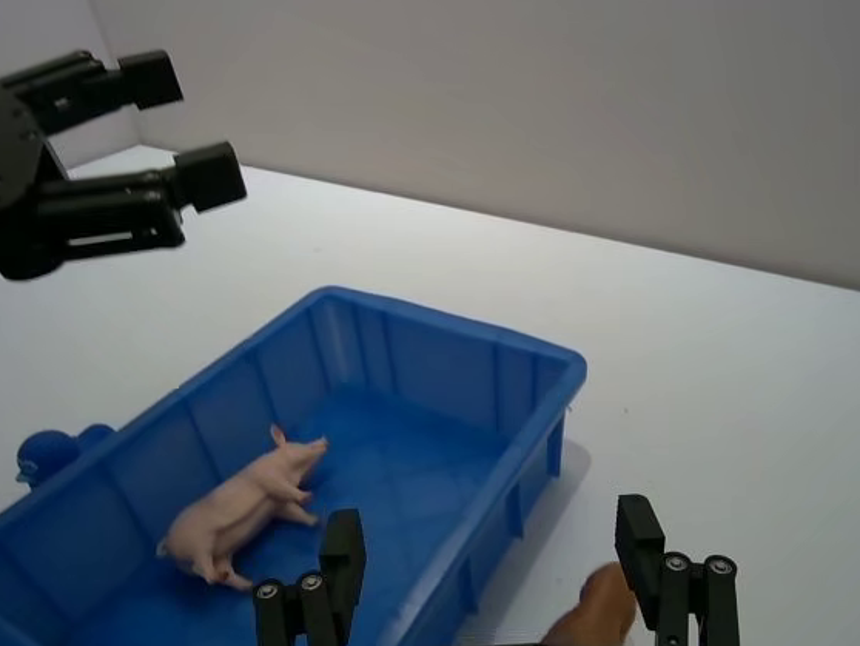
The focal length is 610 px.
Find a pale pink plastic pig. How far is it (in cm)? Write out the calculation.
Position in the image: (216, 524)
Endpoints: (192, 571), (327, 443)
Apparent span = √((327 - 192)² + (571 - 443)²) = 186 px
Actual span ≈ 9.1 cm
Distance = focal length × actual span / apparent span = 610 × 9.1 / 186 = 29.8 cm
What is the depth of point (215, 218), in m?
0.62
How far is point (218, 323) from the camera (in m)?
0.47
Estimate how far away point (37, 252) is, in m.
0.18
